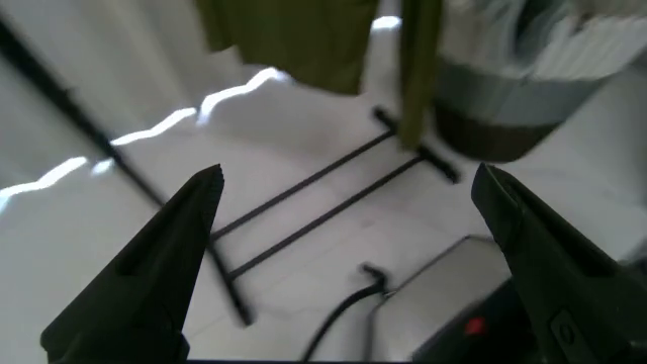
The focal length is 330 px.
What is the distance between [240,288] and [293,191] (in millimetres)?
331

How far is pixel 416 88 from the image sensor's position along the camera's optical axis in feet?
1.825

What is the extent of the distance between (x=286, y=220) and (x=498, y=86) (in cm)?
67.8

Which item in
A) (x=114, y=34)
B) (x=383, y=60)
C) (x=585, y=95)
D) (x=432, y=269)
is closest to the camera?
(x=432, y=269)

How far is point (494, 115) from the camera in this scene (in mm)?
891

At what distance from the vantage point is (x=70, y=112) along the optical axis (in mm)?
475

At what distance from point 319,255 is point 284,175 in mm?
308

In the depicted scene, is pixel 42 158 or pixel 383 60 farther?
pixel 383 60

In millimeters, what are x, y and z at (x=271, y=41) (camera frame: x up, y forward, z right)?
(259, 601, -91)

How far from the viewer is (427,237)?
91.9 centimetres

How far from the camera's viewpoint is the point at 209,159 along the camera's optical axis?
1164mm

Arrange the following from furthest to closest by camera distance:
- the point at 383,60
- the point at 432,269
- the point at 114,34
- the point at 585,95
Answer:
the point at 383,60, the point at 114,34, the point at 585,95, the point at 432,269

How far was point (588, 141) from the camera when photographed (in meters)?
1.055

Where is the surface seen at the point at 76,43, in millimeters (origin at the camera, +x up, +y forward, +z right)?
(414, 965, -726)

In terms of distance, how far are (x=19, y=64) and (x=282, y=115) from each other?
0.883m

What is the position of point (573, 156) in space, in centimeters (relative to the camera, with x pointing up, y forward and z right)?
(8.6, 102.6, 79.5)

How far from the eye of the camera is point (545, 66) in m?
0.756

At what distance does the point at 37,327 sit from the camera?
34.64 inches

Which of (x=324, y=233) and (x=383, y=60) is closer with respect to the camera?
(x=324, y=233)

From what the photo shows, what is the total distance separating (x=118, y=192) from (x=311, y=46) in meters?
0.920

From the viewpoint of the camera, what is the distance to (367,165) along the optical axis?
1.078 m

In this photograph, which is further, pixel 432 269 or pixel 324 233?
pixel 324 233

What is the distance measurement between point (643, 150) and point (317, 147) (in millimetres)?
1025
